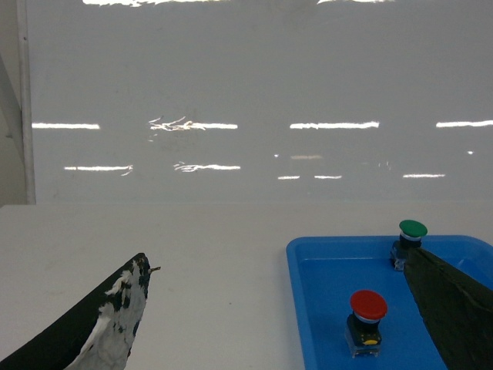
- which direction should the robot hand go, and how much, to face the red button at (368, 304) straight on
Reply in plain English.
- 11.5 centimeters to the right and 19.9 centimeters down, roughly.
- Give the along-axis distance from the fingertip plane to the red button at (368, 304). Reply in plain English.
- It's 14.6 centimeters.
